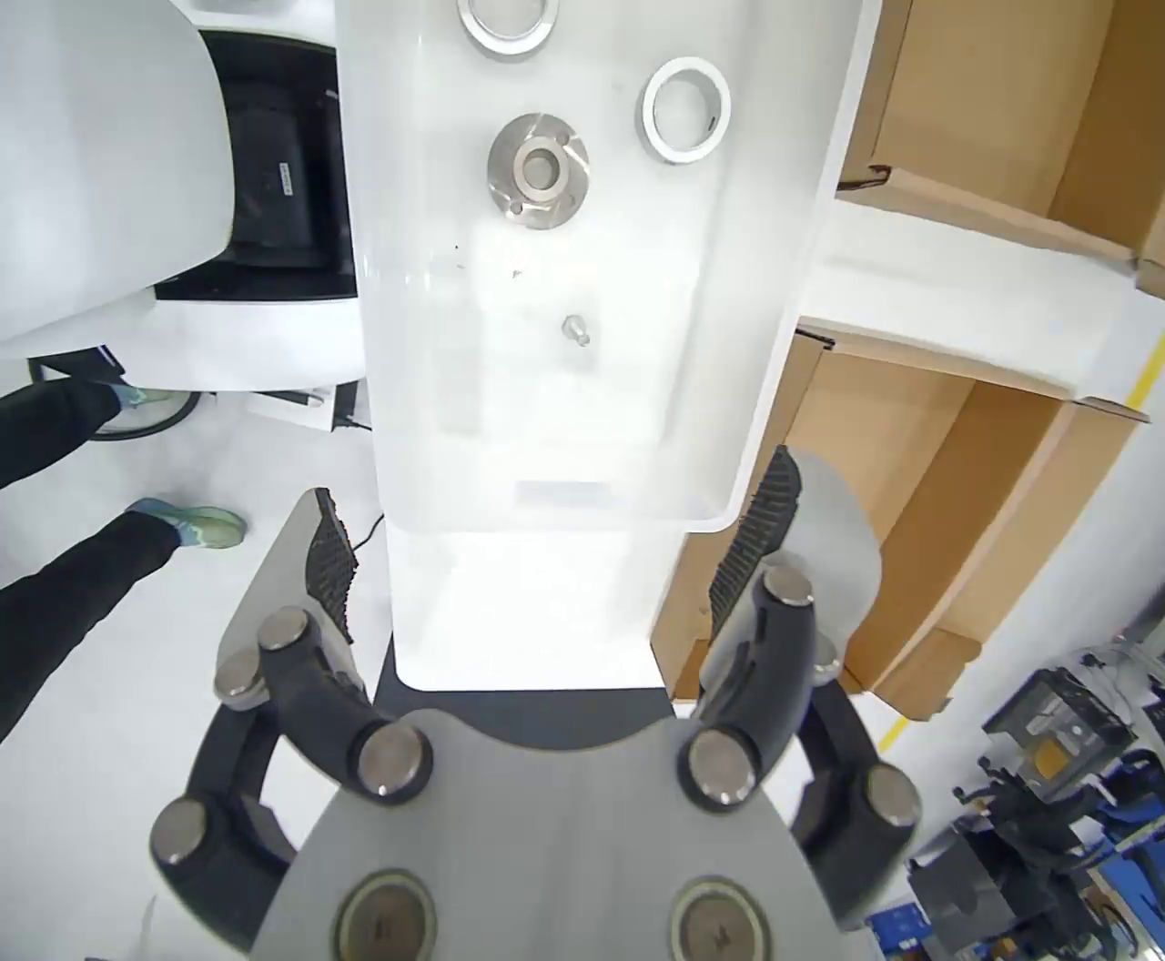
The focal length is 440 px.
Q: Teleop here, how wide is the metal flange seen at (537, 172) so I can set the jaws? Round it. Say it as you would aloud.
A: Six centimetres.
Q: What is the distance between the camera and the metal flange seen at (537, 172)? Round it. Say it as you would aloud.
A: Twenty-three centimetres.
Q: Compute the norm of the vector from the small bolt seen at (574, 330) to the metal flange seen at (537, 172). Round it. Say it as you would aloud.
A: Nine centimetres.
